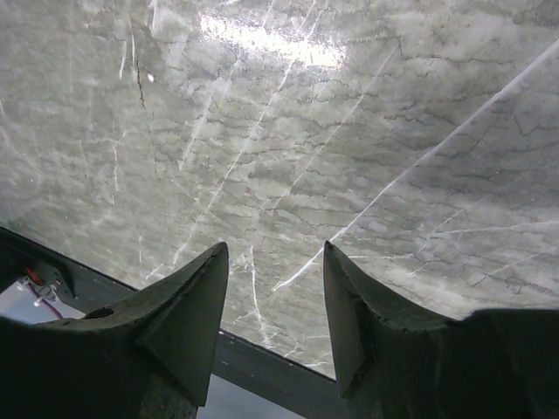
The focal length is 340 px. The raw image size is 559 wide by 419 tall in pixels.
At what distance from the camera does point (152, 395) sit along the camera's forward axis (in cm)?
7.0

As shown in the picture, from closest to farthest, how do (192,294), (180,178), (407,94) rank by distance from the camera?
(192,294) < (407,94) < (180,178)

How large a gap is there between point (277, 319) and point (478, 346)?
280mm

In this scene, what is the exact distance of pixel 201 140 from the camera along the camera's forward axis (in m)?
0.20

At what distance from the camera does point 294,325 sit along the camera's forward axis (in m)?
0.29

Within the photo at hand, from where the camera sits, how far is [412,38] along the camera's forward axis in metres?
0.13

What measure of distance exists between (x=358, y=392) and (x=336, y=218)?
13.3cm

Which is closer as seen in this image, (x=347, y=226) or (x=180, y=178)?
(x=347, y=226)

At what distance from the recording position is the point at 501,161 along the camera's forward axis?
0.15 metres

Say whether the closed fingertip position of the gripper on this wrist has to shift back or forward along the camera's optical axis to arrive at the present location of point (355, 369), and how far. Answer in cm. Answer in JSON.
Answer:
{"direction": "back", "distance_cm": 7.4}

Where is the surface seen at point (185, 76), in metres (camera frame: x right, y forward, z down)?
(-0.053, 0.181, -0.069)

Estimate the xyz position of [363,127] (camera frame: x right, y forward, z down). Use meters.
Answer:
(0.036, 0.161, -0.037)

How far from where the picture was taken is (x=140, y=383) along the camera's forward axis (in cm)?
6.3

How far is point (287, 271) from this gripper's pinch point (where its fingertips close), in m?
0.11

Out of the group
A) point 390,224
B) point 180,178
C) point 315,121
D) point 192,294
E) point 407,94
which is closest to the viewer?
point 192,294

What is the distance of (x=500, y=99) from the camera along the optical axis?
132mm

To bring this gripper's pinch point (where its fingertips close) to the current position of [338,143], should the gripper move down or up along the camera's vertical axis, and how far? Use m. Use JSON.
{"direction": "up", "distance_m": 0.050}

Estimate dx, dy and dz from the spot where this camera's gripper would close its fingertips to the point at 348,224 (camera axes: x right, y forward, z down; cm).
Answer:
(4.1, 5.2, -0.9)

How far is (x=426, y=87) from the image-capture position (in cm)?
14.0

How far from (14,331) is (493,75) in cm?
15.5

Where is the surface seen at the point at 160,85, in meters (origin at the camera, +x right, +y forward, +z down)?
(-0.070, 0.190, -0.068)

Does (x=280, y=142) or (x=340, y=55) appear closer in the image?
(x=340, y=55)

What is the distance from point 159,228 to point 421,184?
20.7cm

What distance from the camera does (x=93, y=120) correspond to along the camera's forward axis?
0.755 feet

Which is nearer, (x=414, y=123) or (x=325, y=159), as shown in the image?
(x=414, y=123)

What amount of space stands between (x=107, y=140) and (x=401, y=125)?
0.640 ft

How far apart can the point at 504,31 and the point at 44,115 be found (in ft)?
0.93
